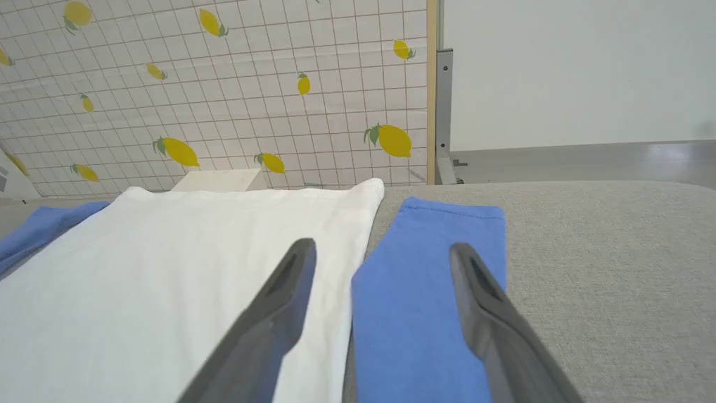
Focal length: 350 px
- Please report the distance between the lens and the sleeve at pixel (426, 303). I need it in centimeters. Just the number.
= 24.1
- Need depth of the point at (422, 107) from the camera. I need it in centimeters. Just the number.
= 82.4
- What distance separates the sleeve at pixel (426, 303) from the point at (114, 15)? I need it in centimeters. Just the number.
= 93.9
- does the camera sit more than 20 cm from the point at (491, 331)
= no
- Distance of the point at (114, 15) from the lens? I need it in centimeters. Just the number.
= 78.4
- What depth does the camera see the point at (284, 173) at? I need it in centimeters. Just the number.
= 97.3
